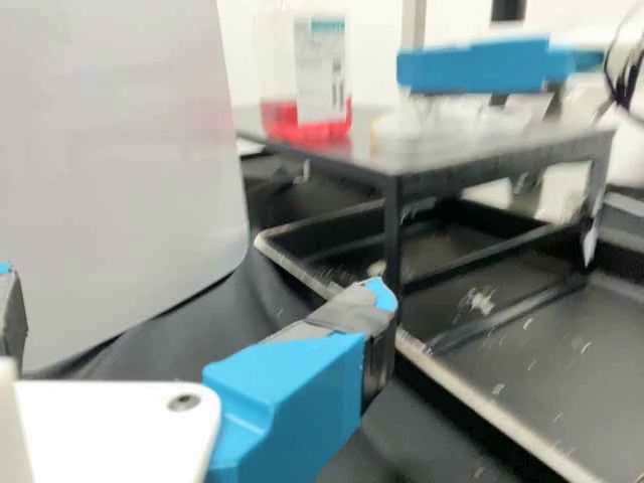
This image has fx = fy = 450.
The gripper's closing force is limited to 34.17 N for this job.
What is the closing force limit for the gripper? 34.17 N
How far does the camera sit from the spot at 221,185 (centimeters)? It's about 44.7 cm away.
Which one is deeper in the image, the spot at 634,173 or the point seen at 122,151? The farther one is the spot at 634,173.
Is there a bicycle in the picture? No, there isn't.
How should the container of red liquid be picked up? Grip its sides gently and keep it upright.
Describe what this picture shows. A blurry view past a blue and white gripper shows a black table holding a clear container of red liquid, with black trays below and a pale panel on the left.
